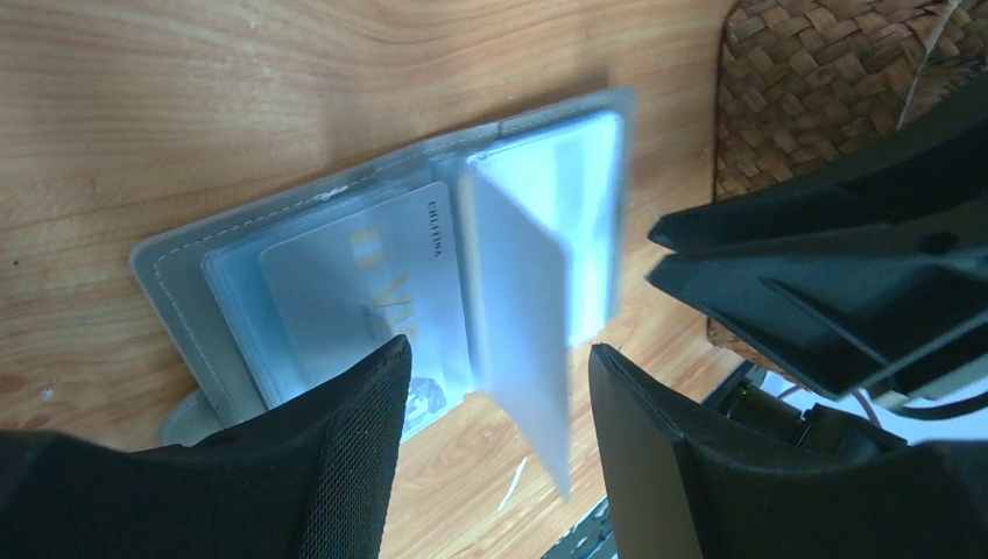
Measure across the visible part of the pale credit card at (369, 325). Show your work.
Real span ~ 5.5 cm
Opposite edges: (294, 349), (462, 296)
Span in the image = sqrt((462 - 294)**2 + (349 - 296)**2) = 176 px
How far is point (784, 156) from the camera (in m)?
0.242
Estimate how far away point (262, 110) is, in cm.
11.2
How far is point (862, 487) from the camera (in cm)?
4.1
